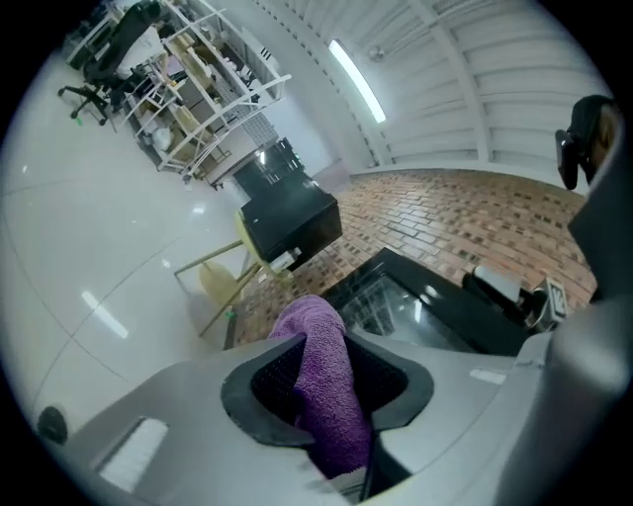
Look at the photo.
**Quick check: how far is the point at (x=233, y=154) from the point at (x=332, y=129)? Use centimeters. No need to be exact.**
Roughly 201 cm in a straight line.

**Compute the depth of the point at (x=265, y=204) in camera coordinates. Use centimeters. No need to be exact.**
Depth: 83 cm.

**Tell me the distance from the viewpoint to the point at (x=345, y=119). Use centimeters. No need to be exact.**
Depth: 207 cm.

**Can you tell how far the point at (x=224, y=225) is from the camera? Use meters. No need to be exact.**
2.16 m.

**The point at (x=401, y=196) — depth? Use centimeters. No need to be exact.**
It's about 117 cm away.

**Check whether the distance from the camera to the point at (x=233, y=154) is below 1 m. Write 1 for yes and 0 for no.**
0

